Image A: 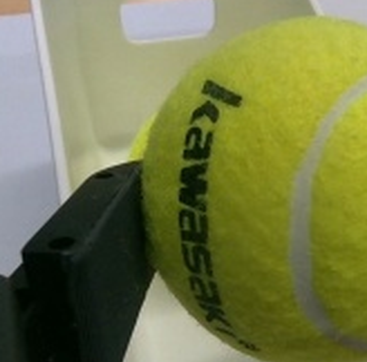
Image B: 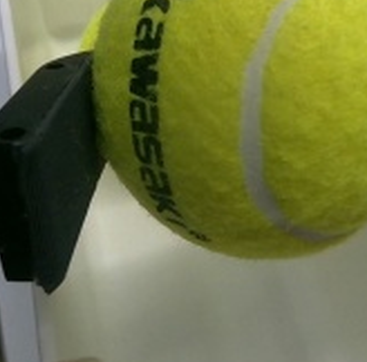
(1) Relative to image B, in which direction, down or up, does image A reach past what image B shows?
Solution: Up.
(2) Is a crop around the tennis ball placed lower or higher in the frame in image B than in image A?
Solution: Higher.
